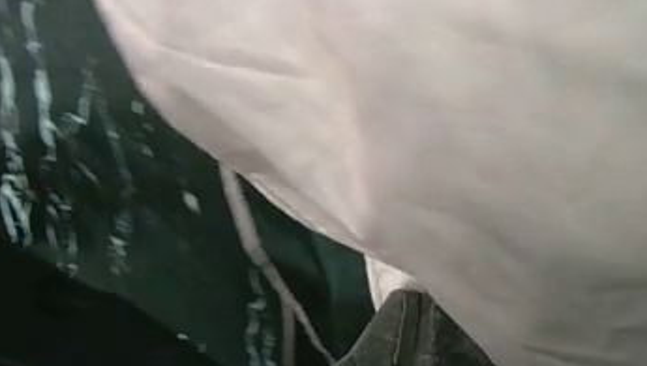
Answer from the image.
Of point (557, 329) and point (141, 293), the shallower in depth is point (557, 329).
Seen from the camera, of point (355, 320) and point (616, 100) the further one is point (355, 320).
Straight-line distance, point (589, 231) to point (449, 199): 28 millimeters.
